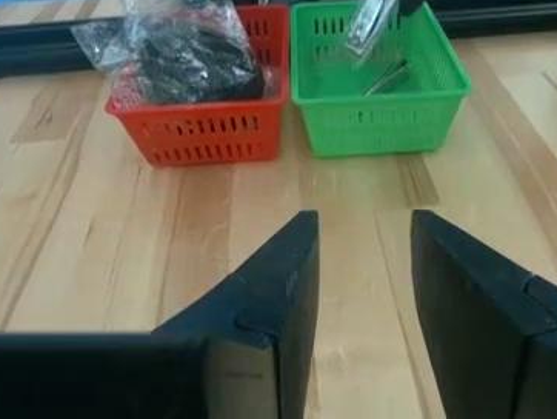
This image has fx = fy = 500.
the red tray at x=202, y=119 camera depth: 12 inches
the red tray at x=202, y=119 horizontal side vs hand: Left
